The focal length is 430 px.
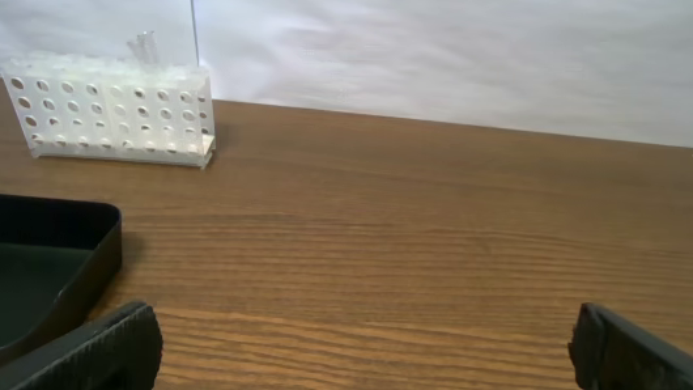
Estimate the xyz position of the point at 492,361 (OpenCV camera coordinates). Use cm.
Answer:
(10.1, 11.5, 28.9)

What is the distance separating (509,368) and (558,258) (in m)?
0.145

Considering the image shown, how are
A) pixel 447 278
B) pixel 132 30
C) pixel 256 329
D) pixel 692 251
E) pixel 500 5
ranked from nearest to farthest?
pixel 256 329
pixel 447 278
pixel 692 251
pixel 500 5
pixel 132 30

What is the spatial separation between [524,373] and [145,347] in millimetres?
264

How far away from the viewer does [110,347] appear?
84 mm

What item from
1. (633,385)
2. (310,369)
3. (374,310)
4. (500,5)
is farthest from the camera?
(500,5)

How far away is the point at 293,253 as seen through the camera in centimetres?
36.7

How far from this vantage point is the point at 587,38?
0.543 m

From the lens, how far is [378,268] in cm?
35.8

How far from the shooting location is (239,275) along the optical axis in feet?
1.116

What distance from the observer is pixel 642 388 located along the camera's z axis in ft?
0.235

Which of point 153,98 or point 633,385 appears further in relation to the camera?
point 153,98

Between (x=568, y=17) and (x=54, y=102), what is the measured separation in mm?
595

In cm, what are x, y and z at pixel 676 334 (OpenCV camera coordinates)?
(25.8, 10.9, 32.0)

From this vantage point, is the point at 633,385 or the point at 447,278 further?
the point at 447,278

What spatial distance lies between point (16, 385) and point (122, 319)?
0.026 meters

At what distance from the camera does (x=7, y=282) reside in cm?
31.4

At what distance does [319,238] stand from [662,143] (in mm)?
563

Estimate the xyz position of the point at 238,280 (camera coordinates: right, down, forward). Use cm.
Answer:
(-8.3, 6.7, 33.6)

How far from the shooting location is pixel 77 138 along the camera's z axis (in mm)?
457

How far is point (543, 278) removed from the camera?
36.4cm

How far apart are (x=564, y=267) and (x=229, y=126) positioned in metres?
0.420

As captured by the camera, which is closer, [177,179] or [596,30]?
[177,179]
